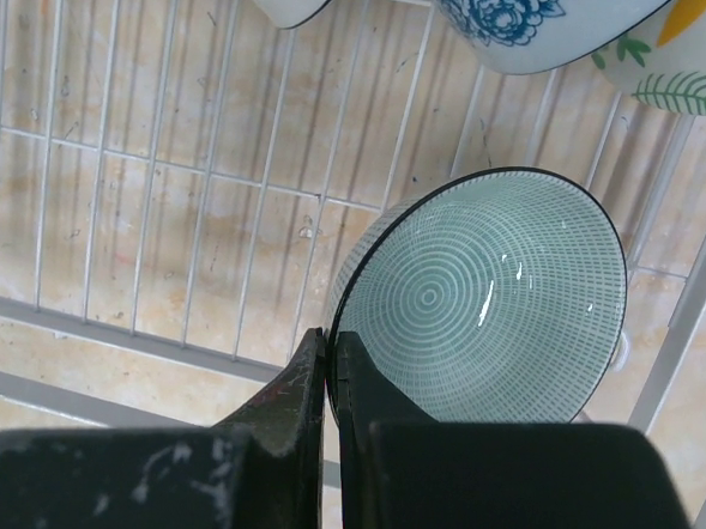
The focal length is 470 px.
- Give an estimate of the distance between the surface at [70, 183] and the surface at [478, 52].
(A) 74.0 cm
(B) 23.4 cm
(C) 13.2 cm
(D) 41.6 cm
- B
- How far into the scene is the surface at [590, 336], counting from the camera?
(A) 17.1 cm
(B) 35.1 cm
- A
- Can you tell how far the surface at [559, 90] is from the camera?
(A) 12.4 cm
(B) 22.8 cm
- B
